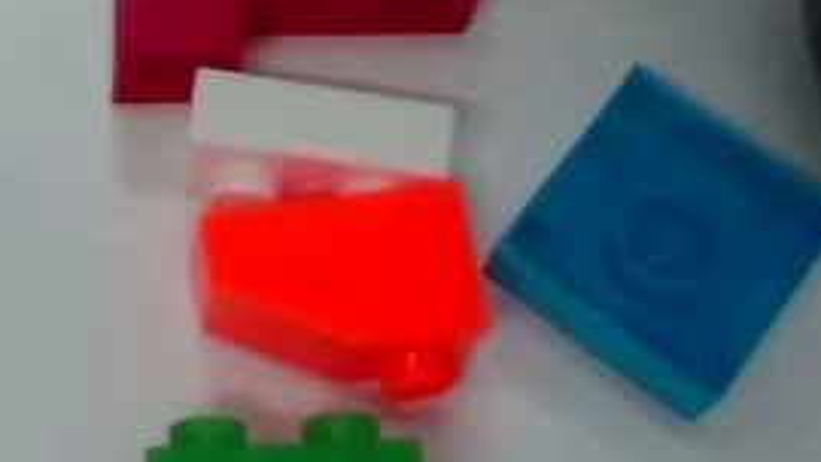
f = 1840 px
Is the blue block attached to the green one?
No, the blue block is lying separately from the green one.
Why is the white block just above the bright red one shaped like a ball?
It isn't; it looks rectangular
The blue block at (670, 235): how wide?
3.1 cm
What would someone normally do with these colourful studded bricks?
Build things with them in play
